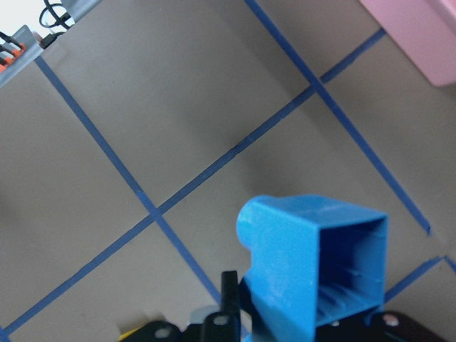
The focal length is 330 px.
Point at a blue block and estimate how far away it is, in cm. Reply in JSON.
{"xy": [317, 247], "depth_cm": 10.5}
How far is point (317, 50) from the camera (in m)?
0.378
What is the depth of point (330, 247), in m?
0.141
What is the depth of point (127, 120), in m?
0.394
